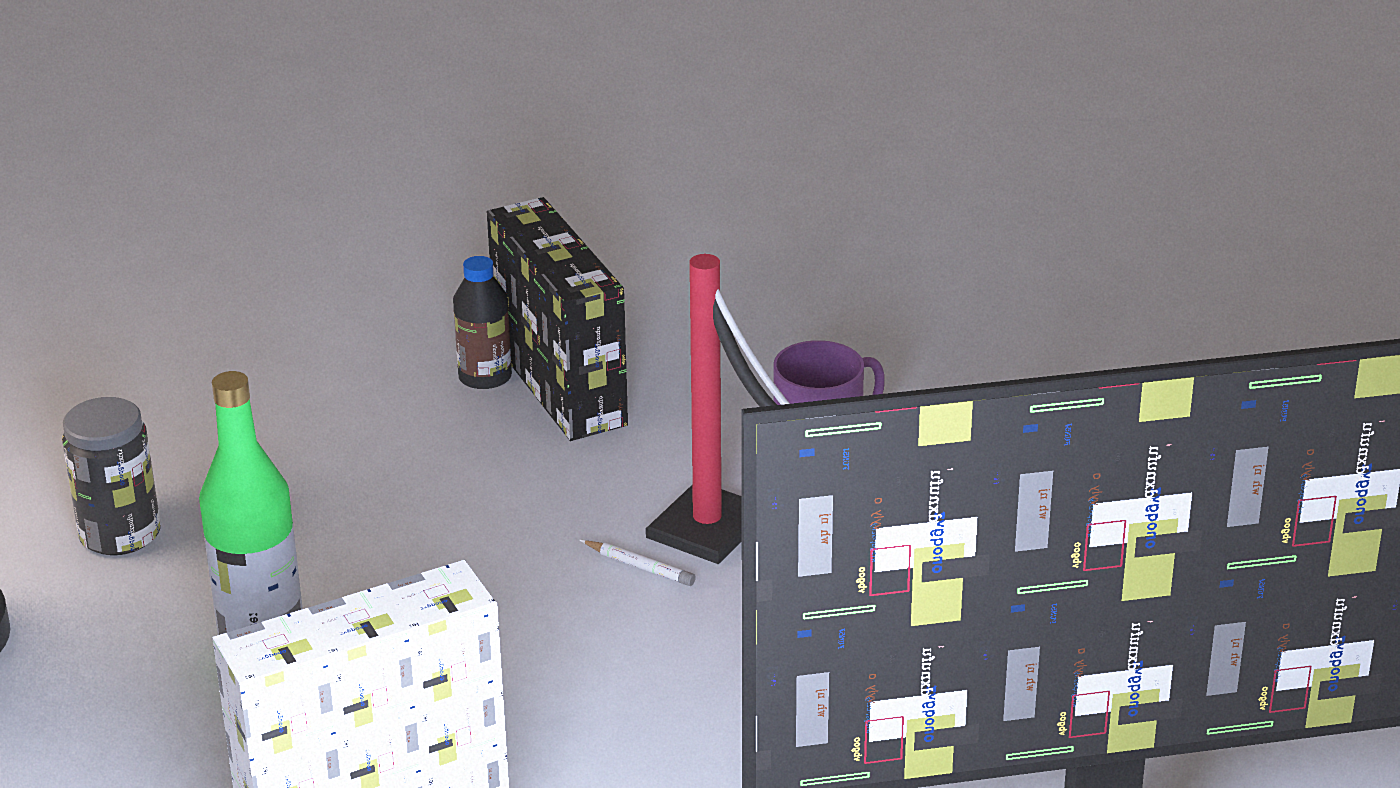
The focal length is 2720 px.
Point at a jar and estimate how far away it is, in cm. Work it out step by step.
Pixel: (110, 476)
Endpoints: (98, 398), (124, 553)
Apparent span = sqrt((124 - 98)^2 + (553 - 398)^2) = 157 px
Real span ≈ 14.8 cm
Distance = focal length * real span / apparent span = 2720 * 14.8 / 157 = 256.4 cm
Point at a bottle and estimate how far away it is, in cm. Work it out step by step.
Pixel: (246, 519)
Endpoints: (200, 506), (289, 494)
Apparent span = sqrt((289 - 200)^2 + (506 - 494)^2) = 90 px
Real span ≈ 7.5 cm
Distance = focal length * real span / apparent span = 2720 * 7.5 / 90 = 226.7 cm
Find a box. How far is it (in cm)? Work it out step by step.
Pixel: (561, 318)
Endpoints: (541, 197), (589, 435)
Apparent span = sqrt((589 - 541)^2 + (435 - 197)^2) = 243 px
Real span ≈ 25.6 cm
Distance = focal length * real span / apparent span = 2720 * 25.6 / 243 = 286.6 cm
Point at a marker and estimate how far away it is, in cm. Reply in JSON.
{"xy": [642, 562], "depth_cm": 252.5}
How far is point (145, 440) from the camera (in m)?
2.52
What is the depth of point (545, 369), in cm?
272.2
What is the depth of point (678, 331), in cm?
287.8
